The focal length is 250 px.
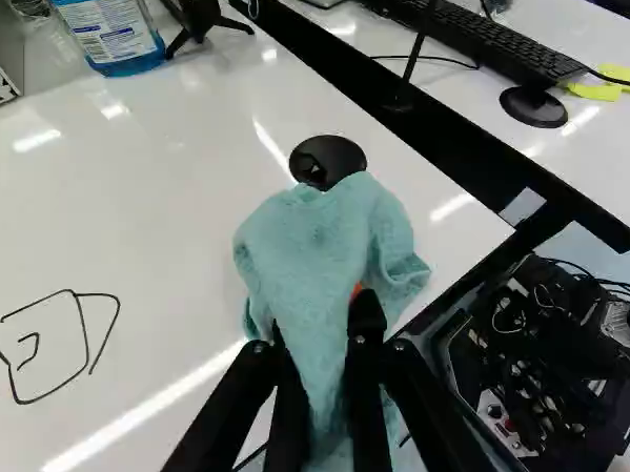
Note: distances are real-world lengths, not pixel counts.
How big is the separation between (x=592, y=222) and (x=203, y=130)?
465mm

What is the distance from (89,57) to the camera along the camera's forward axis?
1.217 feet

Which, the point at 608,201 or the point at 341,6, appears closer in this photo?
the point at 608,201

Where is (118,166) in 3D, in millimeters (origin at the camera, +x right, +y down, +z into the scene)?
(-227, -80, 302)

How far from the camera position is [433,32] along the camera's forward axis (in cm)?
40.8

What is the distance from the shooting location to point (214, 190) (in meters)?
0.278

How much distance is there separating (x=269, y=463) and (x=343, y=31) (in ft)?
1.858

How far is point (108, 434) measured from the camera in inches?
6.80

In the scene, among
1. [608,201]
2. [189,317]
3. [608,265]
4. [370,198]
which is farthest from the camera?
[608,265]

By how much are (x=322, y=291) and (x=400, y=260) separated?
84 millimetres

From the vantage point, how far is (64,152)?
31.7 cm

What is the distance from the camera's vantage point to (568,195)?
0.258m

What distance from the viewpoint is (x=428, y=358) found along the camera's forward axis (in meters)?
0.853

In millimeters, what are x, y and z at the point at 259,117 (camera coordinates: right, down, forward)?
(-73, -157, 338)

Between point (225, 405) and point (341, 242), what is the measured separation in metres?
0.095

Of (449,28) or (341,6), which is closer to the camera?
(449,28)

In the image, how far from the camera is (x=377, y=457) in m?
0.078
